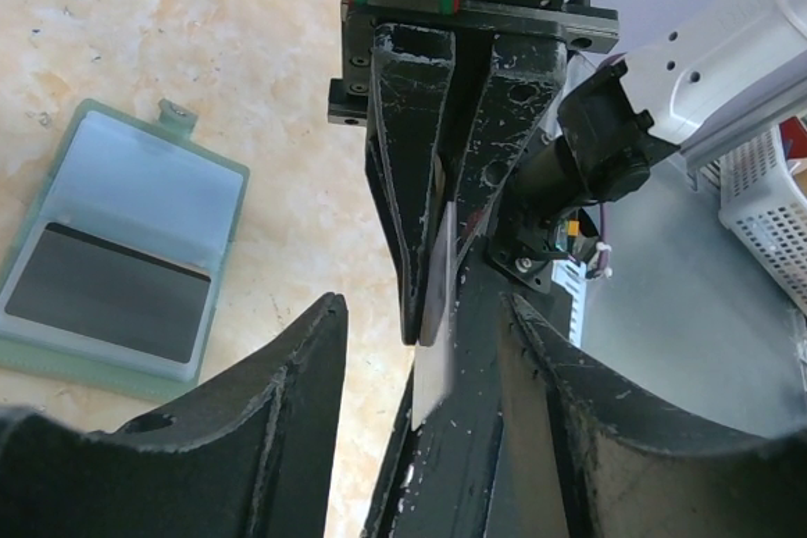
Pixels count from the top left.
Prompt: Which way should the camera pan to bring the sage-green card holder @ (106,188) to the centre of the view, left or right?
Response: left

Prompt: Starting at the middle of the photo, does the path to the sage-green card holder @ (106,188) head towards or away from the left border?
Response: towards

